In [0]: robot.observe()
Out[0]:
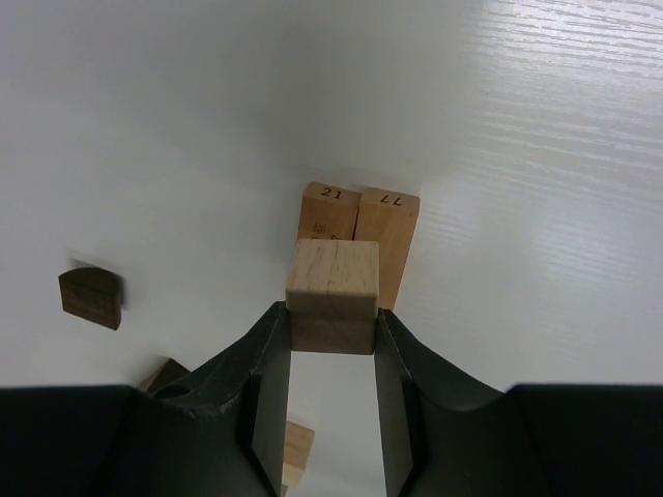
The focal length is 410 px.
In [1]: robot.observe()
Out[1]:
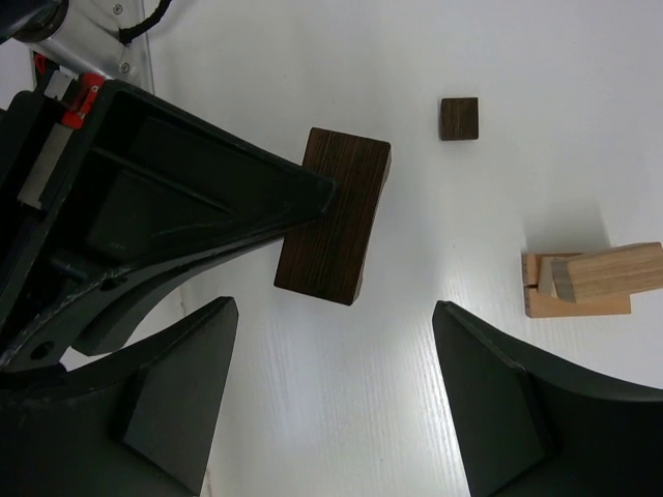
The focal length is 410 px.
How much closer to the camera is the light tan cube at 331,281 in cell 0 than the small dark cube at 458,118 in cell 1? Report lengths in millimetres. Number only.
203
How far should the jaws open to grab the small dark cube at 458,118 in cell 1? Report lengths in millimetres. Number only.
31
